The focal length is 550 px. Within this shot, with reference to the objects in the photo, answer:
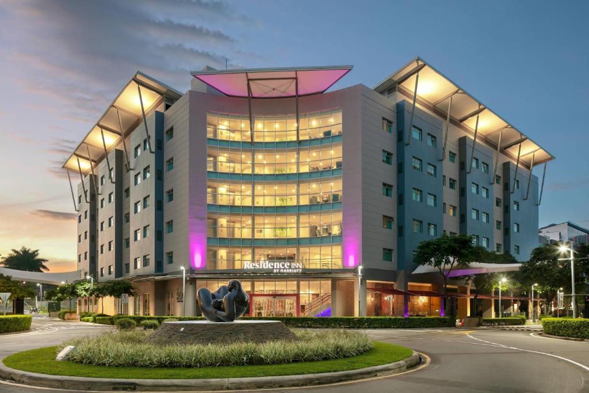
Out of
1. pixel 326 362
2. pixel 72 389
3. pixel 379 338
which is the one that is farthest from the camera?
pixel 379 338

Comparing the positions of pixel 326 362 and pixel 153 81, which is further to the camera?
pixel 153 81

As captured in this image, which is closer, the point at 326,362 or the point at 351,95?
the point at 326,362

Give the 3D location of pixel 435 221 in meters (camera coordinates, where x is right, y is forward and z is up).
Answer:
(17.50, 68.12, -3.14)

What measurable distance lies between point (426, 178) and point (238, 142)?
75.9 ft

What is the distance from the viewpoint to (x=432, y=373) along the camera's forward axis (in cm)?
1688

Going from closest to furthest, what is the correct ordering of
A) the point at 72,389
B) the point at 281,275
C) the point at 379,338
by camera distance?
the point at 72,389
the point at 379,338
the point at 281,275

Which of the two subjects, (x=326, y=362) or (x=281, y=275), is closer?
(x=326, y=362)

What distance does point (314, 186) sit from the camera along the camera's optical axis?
62.3 meters

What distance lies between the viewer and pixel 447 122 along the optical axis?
68.1 meters

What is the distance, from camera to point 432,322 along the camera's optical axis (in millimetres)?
50781

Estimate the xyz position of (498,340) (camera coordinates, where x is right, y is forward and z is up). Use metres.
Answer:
(12.31, 33.19, -8.68)

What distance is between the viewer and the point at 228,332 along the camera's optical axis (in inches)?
795

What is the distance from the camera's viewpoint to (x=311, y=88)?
2461 inches

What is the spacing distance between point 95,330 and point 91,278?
33.2 metres

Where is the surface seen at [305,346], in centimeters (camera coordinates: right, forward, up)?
(36, 1836, -499)

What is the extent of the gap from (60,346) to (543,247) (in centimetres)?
3990

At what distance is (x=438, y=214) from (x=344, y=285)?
1738cm

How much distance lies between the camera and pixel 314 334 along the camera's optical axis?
24.1 metres

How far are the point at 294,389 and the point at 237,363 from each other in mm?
3727

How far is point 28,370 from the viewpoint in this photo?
624 inches

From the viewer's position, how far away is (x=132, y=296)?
7156cm

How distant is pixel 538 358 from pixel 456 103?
2192 inches
